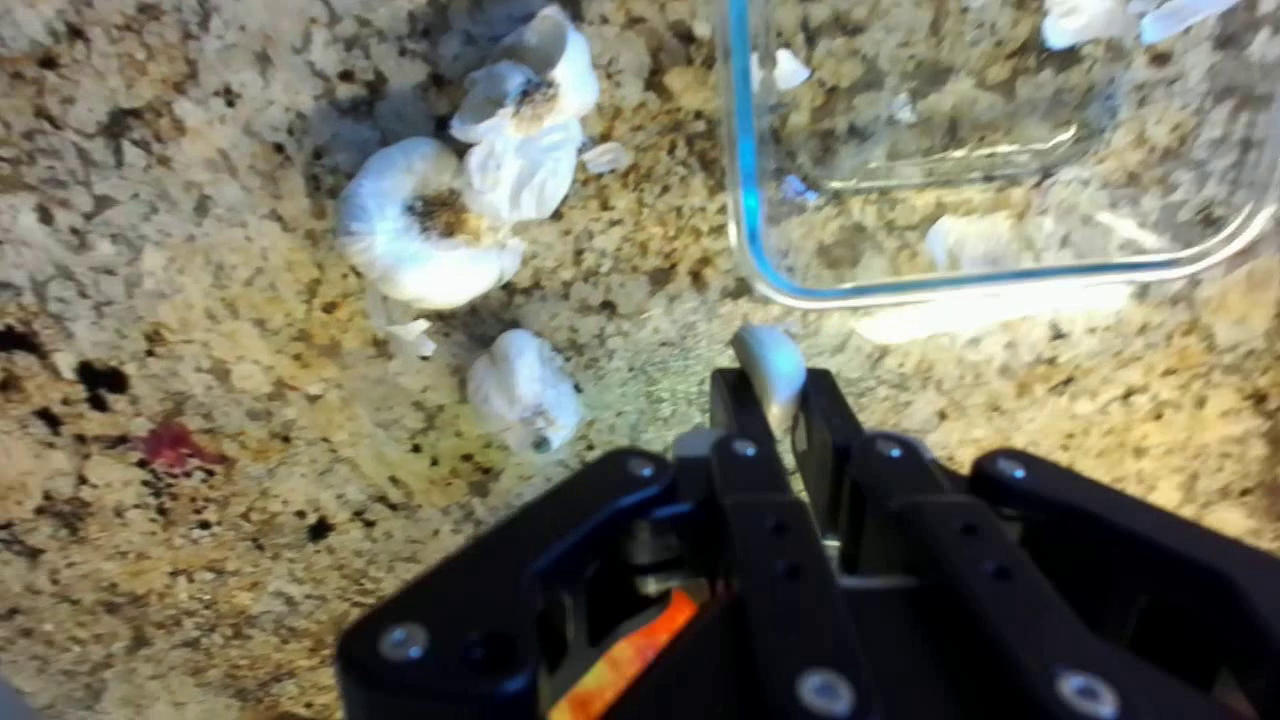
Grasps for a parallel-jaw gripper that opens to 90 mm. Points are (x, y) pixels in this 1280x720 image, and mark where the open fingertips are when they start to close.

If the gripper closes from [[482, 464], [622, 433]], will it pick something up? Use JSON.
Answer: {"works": false, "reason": "slips"}

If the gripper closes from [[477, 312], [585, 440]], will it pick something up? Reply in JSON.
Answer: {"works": true}

